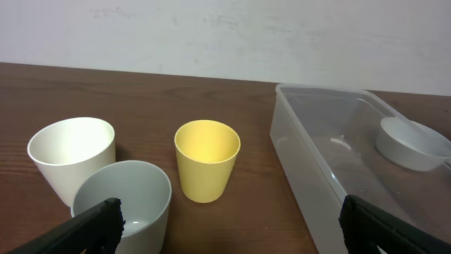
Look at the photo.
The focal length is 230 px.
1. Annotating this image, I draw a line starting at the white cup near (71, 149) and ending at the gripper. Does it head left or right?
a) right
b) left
a
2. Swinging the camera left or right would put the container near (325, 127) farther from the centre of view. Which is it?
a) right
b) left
b
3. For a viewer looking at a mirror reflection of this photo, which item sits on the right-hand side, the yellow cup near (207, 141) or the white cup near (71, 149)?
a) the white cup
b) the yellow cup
a
